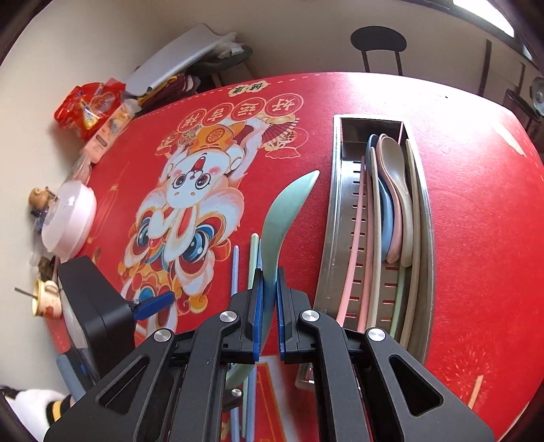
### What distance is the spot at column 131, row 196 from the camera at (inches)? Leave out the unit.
14.1

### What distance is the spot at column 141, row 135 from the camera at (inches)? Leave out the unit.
19.3

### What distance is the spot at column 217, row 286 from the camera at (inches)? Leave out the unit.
8.6

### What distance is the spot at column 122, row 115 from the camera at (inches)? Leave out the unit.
23.0

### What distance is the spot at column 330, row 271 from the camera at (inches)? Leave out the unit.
6.1

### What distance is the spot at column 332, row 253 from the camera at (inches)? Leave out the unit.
6.2

